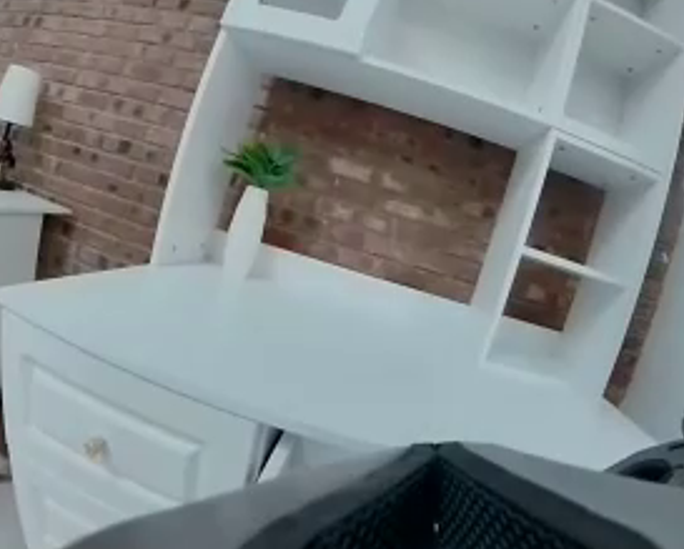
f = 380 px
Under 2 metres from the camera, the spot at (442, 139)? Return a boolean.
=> true
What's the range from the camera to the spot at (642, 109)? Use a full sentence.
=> In camera coordinates, the spot at (642, 109) has a depth of 71.3 centimetres.
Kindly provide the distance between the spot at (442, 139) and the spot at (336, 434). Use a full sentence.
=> In the real scene, the spot at (442, 139) and the spot at (336, 434) are separated by 83.5 centimetres, point to point.
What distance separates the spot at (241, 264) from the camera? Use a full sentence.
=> From the lens, the spot at (241, 264) is about 89.5 centimetres away.
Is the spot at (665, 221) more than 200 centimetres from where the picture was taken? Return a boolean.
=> false
